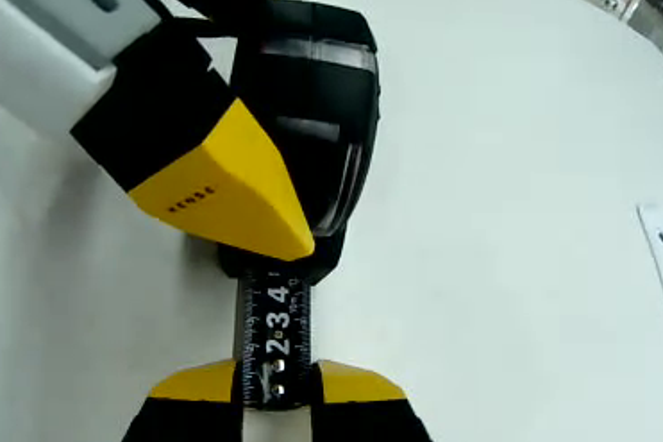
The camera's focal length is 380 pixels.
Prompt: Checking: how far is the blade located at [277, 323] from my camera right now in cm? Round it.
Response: 12cm

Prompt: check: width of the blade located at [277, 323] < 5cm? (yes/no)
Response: yes

